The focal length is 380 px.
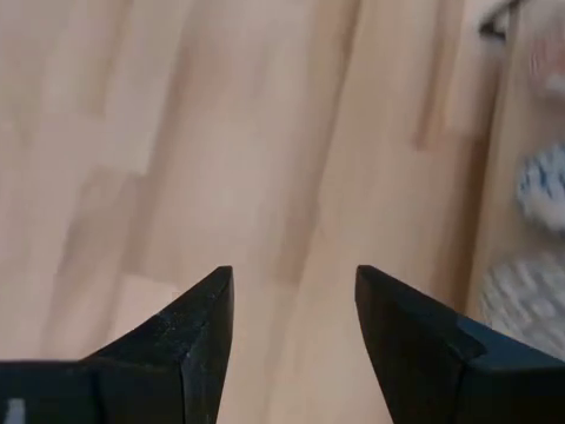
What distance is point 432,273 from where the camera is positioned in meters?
0.325

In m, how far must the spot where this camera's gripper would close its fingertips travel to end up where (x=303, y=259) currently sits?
0.201

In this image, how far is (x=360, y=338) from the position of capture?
0.313m

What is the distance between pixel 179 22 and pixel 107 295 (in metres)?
0.225

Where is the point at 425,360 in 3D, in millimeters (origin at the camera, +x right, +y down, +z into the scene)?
(26, 27, 71)

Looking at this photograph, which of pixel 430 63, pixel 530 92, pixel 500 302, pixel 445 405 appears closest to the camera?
pixel 445 405

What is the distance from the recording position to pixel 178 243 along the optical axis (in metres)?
0.294

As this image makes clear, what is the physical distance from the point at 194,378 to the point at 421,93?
1.072 feet

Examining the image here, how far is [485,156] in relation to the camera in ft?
1.108

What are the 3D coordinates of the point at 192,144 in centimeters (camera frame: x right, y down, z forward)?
(-7.2, -5.4, 30.0)

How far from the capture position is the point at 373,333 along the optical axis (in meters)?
0.093

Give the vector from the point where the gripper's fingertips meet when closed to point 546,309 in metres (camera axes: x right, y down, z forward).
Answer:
(0.148, 0.037, 0.116)

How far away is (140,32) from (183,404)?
0.313 m

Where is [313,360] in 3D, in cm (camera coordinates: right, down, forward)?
(2.5, 12.0, 30.6)

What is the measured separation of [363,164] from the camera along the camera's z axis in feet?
1.052

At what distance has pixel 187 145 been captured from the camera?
30.0cm

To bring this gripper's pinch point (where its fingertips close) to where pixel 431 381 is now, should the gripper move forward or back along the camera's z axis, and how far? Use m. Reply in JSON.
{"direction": "back", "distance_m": 0.040}

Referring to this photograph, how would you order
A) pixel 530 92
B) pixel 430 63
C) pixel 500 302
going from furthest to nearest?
pixel 430 63 → pixel 530 92 → pixel 500 302

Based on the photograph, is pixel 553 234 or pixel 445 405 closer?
pixel 445 405

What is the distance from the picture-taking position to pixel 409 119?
32.9 cm

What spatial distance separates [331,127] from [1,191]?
0.263 metres

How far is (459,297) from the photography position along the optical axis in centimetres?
32.8

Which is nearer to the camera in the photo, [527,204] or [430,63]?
[527,204]

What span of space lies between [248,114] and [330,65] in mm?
82

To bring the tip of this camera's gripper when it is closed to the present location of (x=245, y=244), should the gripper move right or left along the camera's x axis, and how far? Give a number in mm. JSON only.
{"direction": "left", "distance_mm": 35}

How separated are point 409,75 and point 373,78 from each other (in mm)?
32
